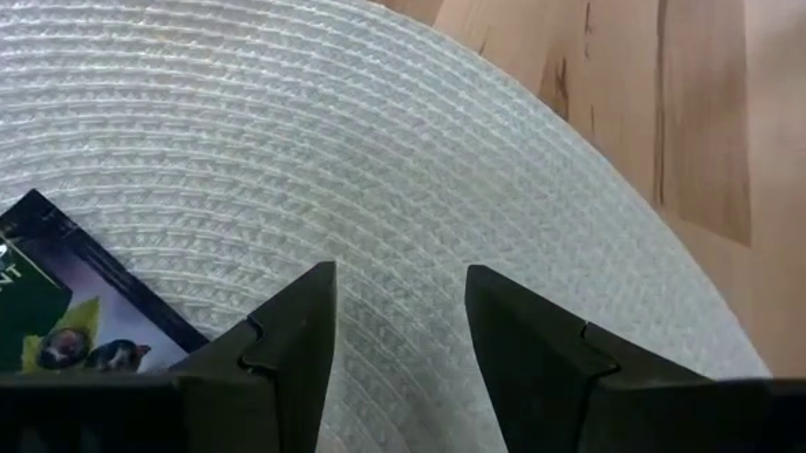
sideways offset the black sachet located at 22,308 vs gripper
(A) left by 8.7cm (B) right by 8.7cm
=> A
